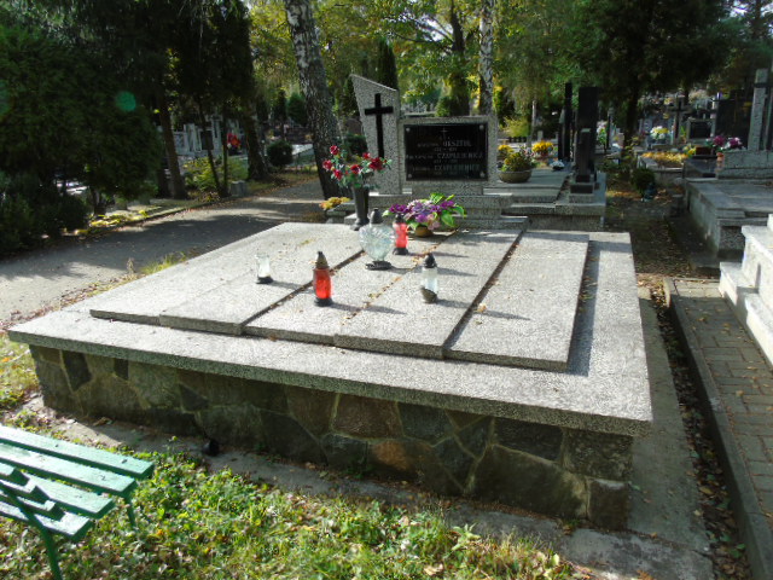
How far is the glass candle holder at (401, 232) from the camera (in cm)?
386.4
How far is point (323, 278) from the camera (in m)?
2.88
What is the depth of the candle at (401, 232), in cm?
386.4
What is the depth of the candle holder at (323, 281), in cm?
293.2
